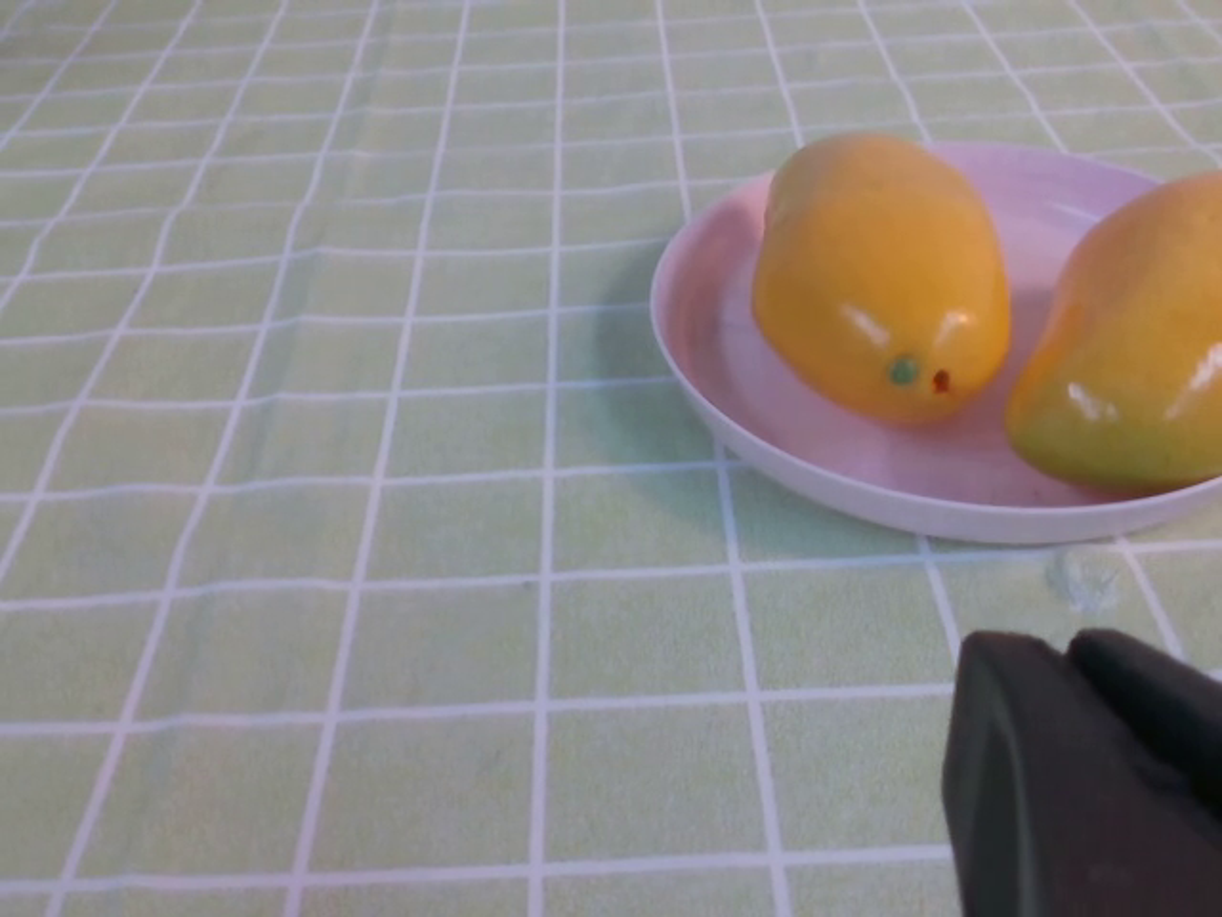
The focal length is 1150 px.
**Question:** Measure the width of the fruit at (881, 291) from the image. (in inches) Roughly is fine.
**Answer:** 3 inches

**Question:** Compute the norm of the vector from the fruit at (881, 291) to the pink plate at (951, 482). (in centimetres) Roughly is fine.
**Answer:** Estimated: 6 centimetres.

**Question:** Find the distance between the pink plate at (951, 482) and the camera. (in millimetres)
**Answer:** Somewhere near 311 millimetres.

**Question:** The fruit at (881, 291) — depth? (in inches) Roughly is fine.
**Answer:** Roughly 12 inches.

